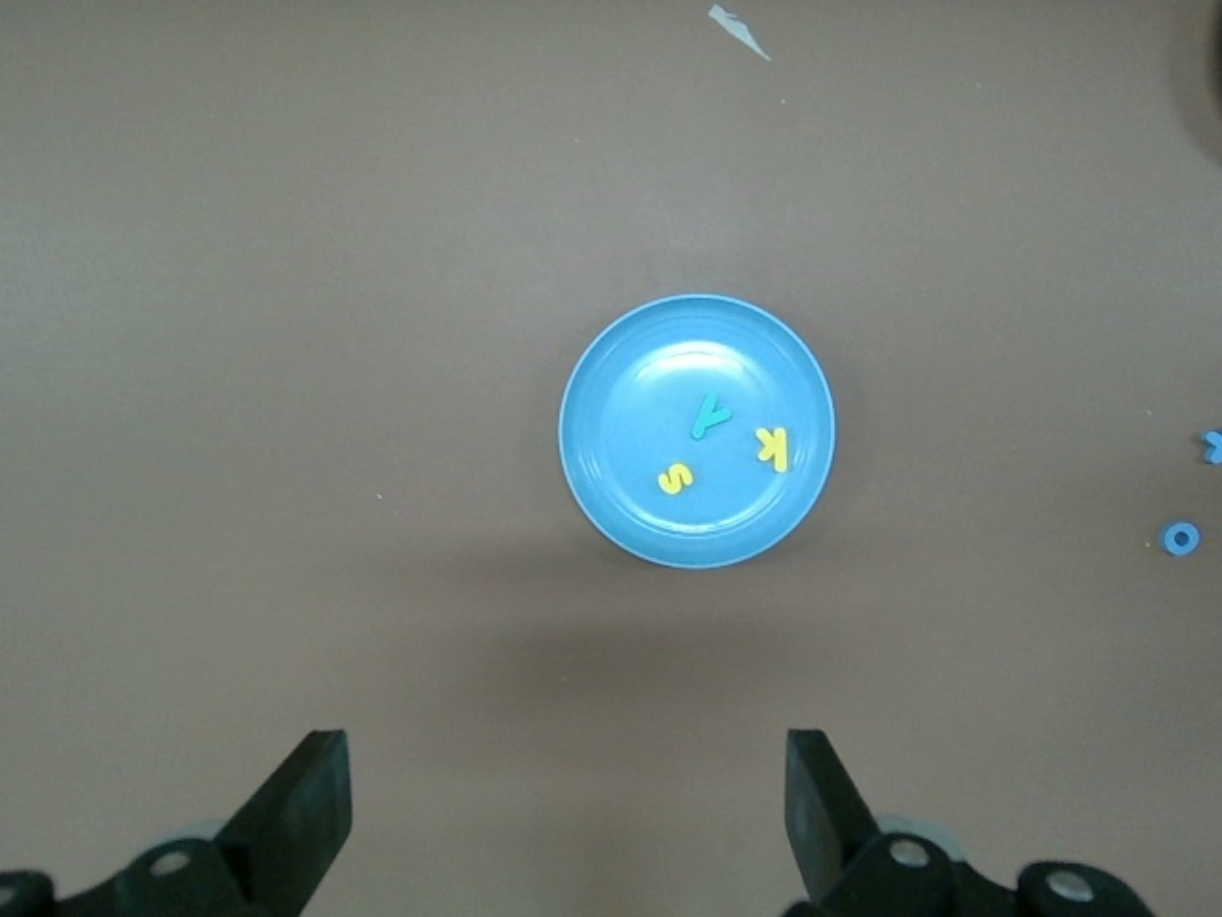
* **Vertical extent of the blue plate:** 22 millimeters
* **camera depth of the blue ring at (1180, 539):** 551 millimeters
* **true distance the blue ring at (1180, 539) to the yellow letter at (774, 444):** 317 millimeters
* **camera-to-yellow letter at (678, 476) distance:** 549 millimeters
